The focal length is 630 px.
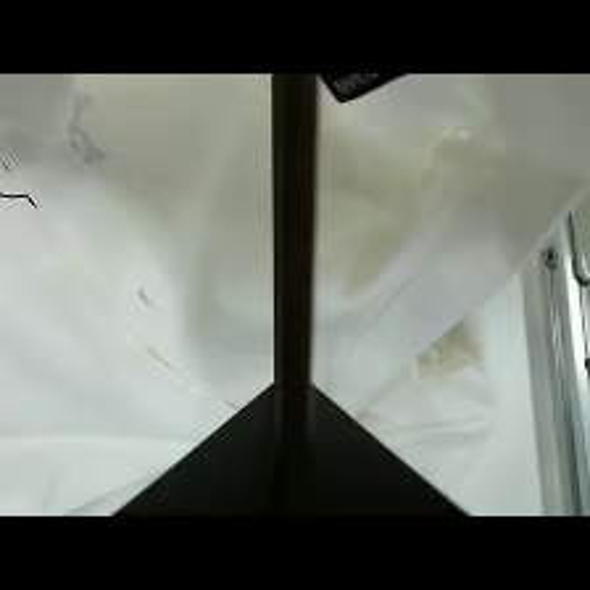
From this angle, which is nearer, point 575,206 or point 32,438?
point 32,438

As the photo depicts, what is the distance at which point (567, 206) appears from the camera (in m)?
0.32

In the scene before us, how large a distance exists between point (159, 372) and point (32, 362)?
0.153ft

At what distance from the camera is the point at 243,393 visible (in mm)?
255

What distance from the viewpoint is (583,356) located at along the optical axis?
30.9 centimetres

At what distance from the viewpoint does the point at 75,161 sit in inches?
9.74

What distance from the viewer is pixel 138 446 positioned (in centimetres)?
24.0

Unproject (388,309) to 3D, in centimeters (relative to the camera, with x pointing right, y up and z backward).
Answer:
(5.0, -0.2, -28.0)

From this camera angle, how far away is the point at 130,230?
0.25 metres

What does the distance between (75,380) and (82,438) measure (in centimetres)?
2.2

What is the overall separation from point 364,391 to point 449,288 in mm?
68

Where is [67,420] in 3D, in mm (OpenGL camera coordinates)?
(-77, -43, -234)

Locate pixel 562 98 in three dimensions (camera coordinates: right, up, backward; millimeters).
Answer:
(146, 105, -322)

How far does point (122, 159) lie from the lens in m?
0.25

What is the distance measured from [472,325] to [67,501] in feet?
0.64

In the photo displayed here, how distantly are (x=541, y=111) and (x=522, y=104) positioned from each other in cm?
1.1

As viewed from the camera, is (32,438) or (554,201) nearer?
(32,438)

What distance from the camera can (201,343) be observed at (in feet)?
0.82

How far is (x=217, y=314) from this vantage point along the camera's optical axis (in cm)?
25.3

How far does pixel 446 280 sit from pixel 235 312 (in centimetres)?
10.4
